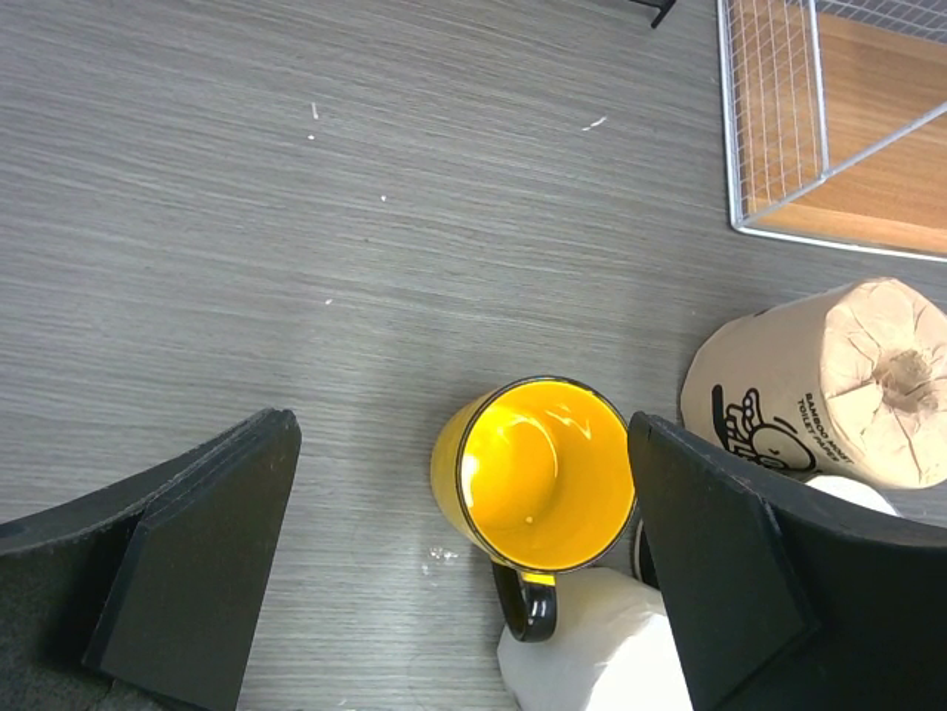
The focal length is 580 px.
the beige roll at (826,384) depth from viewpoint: 0.268 m.
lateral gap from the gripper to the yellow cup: Right 0.036 m.
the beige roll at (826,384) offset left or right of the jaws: Right 0.168 m.
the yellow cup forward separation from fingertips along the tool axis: 0.082 m.
